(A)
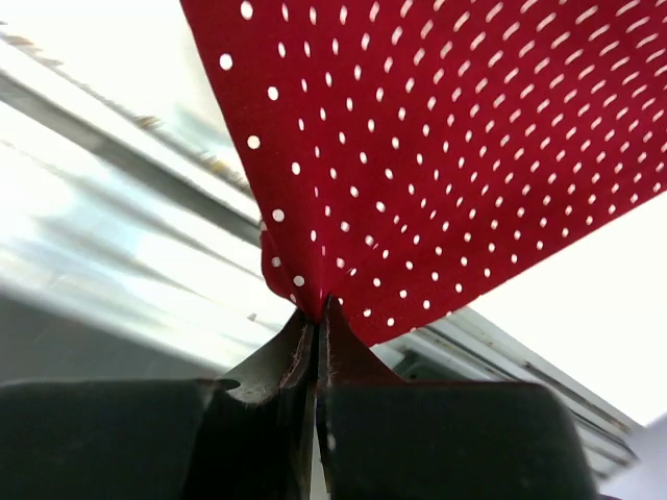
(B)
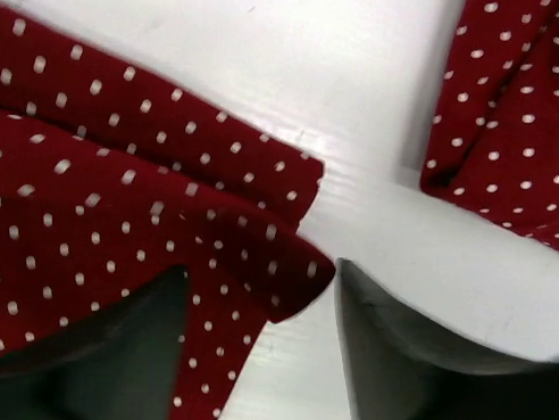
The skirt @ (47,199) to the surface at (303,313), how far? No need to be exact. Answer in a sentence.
The vector from the skirt @ (47,199) to the surface at (303,313) has a length of 115 millimetres.
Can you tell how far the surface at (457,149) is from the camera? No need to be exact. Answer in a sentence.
In this image, the depth of the surface at (457,149) is roughly 181 millimetres.
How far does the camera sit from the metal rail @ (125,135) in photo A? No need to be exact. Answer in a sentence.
The z-distance from the camera to the metal rail @ (125,135) in photo A is 182 millimetres.
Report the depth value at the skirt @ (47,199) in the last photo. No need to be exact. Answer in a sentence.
The depth of the skirt @ (47,199) in the last photo is 144 millimetres.
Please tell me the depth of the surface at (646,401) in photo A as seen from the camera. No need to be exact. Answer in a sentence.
The depth of the surface at (646,401) in photo A is 443 millimetres.
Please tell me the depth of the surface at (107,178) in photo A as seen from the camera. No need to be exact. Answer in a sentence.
The picture puts the surface at (107,178) in photo A at a depth of 191 millimetres.
